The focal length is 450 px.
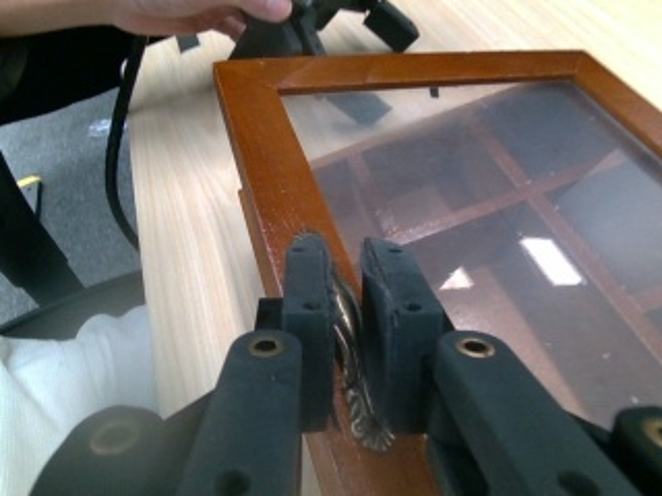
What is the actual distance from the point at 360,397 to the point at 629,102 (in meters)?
0.259

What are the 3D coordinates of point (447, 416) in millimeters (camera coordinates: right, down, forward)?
(19, 27, 74)

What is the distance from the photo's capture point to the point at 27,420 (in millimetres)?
290

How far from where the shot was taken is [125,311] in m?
0.451

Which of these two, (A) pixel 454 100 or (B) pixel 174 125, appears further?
(B) pixel 174 125

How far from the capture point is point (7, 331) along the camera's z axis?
0.463 m

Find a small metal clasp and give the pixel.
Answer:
[348, 342]

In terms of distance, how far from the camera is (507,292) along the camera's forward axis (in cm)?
17.8

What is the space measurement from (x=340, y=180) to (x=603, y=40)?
10.58 inches

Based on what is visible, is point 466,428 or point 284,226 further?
point 284,226

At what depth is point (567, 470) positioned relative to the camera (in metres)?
0.051

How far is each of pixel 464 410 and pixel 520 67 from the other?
0.863 ft

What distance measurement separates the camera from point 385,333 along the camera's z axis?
0.081m

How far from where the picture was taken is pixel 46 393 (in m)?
0.316

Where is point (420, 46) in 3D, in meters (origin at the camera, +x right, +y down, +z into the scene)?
(0.073, -0.165, 0.372)

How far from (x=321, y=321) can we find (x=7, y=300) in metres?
1.445

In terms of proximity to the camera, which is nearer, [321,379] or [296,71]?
[321,379]

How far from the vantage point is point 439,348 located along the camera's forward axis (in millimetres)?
74
